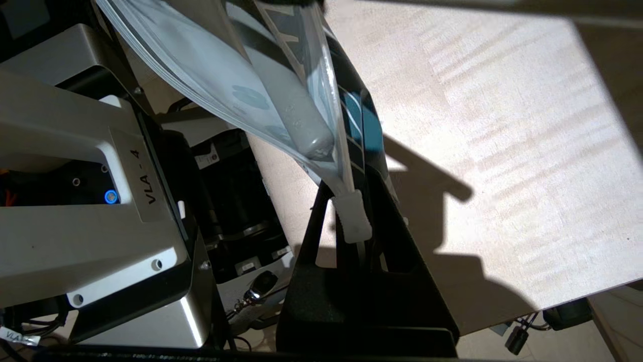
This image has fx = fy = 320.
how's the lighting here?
Strong light washes out parts of the pale surface and casts hard dark shadows.
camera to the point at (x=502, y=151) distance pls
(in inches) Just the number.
7.3
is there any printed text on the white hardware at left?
Yes, there is.
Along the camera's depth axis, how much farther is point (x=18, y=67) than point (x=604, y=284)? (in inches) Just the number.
7.0
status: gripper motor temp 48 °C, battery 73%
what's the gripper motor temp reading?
The gripper motor temp is 48 °C.
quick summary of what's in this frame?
A black gripper is at a translucent, pale plastic item over a light wood-look surface, with white and black robot hardware on the left.
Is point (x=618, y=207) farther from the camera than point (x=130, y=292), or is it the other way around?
point (x=130, y=292)
